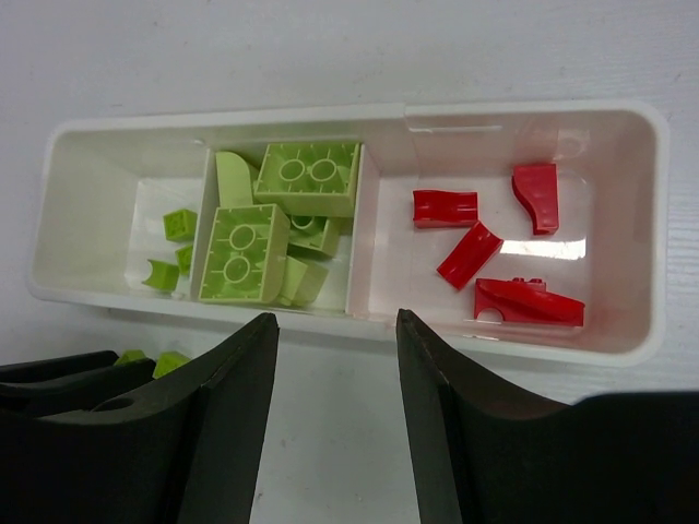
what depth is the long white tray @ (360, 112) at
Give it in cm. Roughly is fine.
The long white tray @ (360, 112) sits about 19 centimeters away.
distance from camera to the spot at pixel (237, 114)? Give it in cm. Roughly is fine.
It's roughly 21 centimeters from the lens.
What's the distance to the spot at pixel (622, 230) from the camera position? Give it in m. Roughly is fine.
The depth is 0.17 meters.
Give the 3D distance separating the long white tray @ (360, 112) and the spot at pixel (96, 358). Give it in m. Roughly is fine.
Around 0.21 meters, point to point.
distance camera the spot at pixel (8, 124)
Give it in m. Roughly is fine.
Estimated at 0.34 meters.
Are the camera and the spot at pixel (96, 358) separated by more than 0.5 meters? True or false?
False
